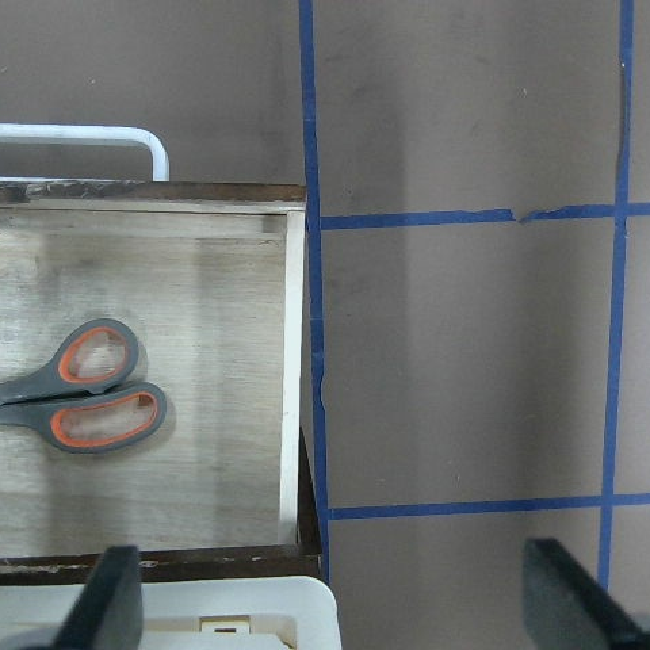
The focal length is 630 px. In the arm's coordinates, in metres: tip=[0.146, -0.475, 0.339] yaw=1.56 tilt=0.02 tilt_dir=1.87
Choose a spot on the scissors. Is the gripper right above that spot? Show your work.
Scissors: pixel (75, 400)
Going straight down, the gripper lands at: (300, 404)
Offset right in the image ≈ -0.131 m
Offset up in the image ≈ -0.003 m
Image right, in the arm's axes = (cos(yaw), sin(yaw)) = (cos(1.56), sin(1.56)) = (0.011, 1.000)
Image up, in the arm's axes = (-sin(yaw), cos(yaw)) = (-1.000, 0.011)
Move = offset right * image right + offset up * image up = -0.131 * (0.011, 1.000) + (-0.003) * (-1.000, 0.011) = (0.002, -0.131) m
Goal = tip + move = (0.146, -0.475) + (0.002, -0.131) = (0.148, -0.606) m
Length of the move = sqrt(0.002^2 + (-0.131)^2) = 0.131 m
Lined up (within 0.02 m)? 0.131 >= 0.02, so no
